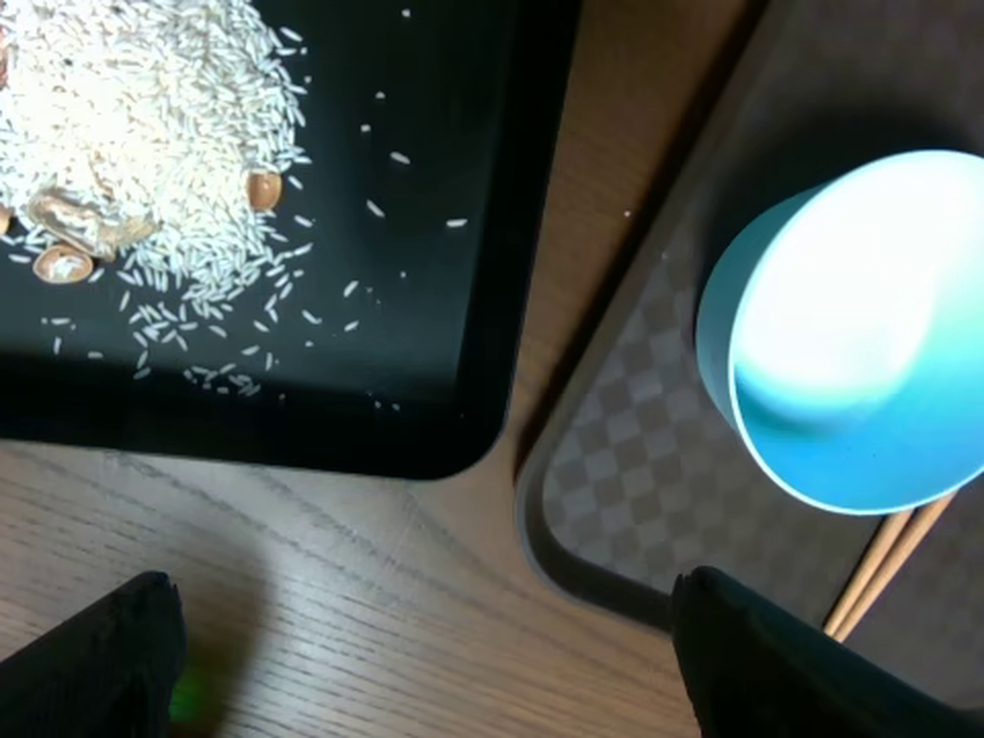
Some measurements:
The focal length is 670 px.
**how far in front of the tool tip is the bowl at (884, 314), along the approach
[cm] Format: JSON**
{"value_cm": 17.1}

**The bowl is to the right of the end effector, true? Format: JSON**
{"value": true}

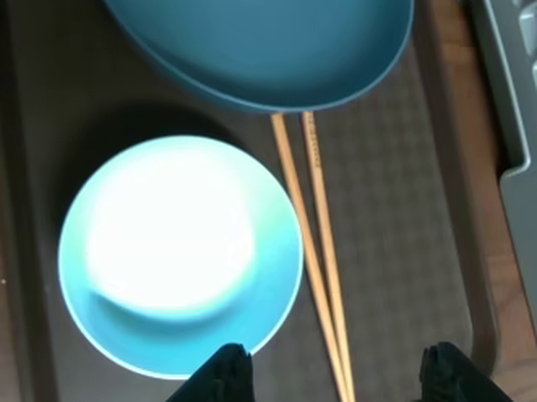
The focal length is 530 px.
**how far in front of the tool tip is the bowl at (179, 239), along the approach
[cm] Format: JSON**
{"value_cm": 18.7}

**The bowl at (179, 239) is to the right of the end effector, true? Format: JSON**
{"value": false}

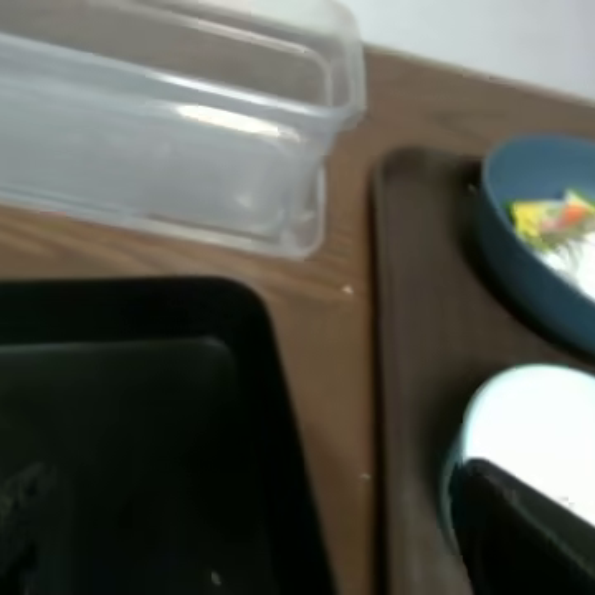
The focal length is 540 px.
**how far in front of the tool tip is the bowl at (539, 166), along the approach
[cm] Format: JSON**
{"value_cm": 32.4}

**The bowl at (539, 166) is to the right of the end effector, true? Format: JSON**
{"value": true}

